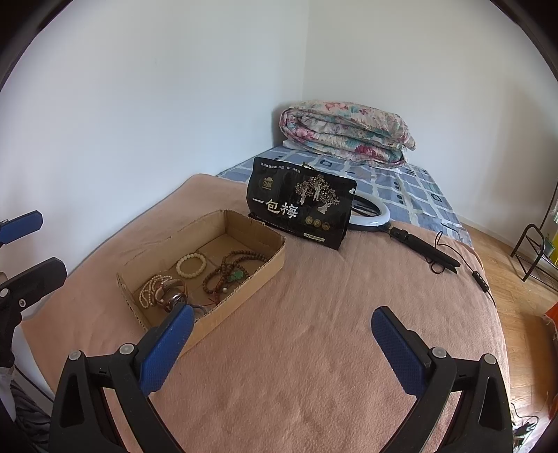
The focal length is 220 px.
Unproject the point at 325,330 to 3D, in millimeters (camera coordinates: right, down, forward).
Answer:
(70, 133, 295)

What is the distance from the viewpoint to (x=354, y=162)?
1.052 m

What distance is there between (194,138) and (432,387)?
0.771 m

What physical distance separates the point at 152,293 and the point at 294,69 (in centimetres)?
143.9

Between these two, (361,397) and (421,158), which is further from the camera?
(421,158)

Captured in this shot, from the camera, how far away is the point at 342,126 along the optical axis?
0.983 m

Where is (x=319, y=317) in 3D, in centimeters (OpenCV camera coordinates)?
(6.2, 11.8, 31.4)

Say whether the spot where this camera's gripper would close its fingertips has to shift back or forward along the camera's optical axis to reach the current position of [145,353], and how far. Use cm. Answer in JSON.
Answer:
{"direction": "back", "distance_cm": 6.6}

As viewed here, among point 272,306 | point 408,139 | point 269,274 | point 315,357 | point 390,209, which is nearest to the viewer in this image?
point 315,357

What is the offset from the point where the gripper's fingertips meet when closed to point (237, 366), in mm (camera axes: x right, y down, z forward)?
(-55, 128, 115)

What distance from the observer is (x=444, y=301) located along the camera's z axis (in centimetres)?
33.1

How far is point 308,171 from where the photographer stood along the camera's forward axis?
1.366 feet

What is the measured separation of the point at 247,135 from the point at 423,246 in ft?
2.782

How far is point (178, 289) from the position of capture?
32.8cm

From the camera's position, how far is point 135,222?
19.05 inches

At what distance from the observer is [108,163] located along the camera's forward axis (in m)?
0.373

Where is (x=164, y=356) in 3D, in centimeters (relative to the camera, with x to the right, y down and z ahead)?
(-4.9, 4.9, 7.3)

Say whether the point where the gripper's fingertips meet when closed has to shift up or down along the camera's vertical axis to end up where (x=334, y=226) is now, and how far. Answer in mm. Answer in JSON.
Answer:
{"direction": "up", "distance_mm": 65}

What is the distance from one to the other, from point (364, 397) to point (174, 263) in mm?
387

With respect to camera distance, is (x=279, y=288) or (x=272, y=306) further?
(x=279, y=288)

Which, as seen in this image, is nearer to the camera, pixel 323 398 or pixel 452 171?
pixel 323 398

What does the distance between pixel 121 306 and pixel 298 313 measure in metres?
0.304

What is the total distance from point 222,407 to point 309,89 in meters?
1.735

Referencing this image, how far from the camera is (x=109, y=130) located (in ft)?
1.101

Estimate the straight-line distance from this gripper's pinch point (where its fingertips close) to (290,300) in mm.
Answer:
217

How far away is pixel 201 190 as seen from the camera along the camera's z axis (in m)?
0.625

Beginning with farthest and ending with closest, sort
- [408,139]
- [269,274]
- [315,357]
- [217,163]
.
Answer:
[408,139] > [217,163] > [269,274] > [315,357]
